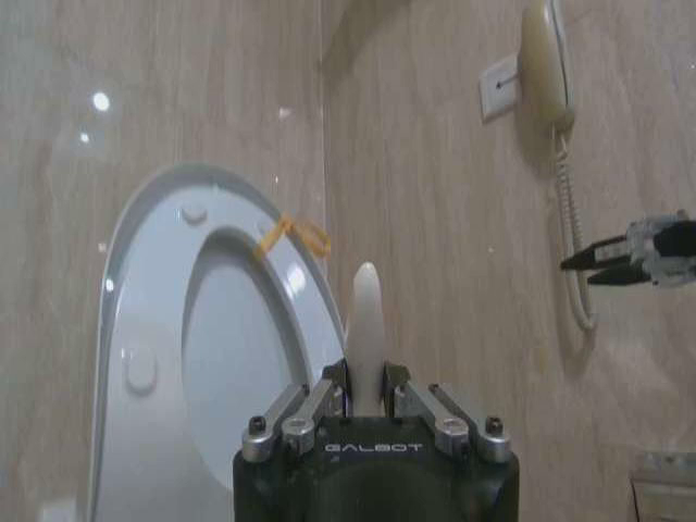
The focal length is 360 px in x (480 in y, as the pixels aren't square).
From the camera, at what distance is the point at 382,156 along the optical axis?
3.433 feet

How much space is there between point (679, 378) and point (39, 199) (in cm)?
110.6

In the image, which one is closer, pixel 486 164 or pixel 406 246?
pixel 486 164

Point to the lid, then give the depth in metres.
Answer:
[228, 338], 0.537 metres

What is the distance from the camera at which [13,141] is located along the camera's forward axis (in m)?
0.605

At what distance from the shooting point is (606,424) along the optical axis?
1.995 feet

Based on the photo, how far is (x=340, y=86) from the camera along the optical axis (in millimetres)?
1206

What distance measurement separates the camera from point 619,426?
0.597 meters

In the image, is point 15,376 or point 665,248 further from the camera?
point 15,376

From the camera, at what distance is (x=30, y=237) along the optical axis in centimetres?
61.3

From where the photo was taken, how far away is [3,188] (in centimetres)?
59.5

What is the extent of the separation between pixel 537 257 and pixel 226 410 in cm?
62.3

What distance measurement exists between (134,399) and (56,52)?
1.888 feet

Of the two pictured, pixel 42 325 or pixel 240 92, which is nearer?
pixel 42 325

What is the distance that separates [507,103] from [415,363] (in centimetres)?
50.6

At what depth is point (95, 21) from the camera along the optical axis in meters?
0.703

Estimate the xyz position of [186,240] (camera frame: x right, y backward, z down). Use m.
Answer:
(-0.232, -0.495, -0.025)

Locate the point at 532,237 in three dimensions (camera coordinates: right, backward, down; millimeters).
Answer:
(376, -728, -41)

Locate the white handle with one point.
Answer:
(367, 315)
